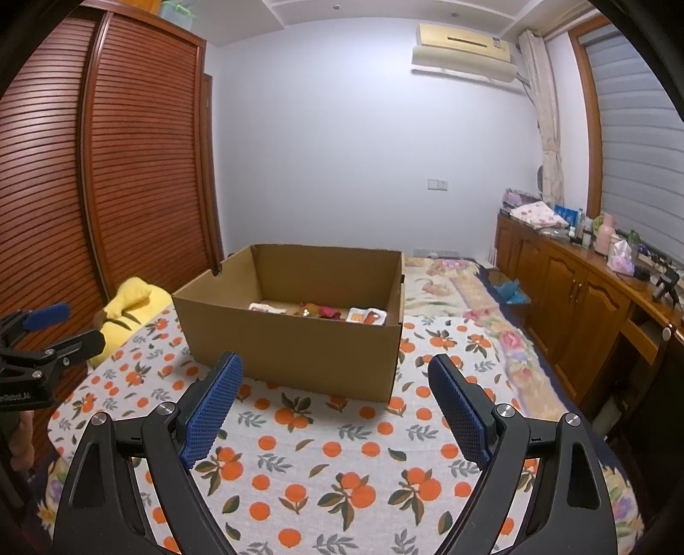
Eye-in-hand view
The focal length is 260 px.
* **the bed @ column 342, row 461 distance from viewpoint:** 0.23 m
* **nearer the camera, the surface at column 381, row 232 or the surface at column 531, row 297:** the surface at column 531, row 297
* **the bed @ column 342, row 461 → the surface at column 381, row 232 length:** 2.05 m
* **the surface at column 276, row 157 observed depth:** 1.97 m
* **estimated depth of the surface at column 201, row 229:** 1.25 m
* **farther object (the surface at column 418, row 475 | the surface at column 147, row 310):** the surface at column 147, row 310
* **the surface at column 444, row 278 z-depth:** 1.26 m
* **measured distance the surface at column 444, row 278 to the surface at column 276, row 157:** 1.63 m
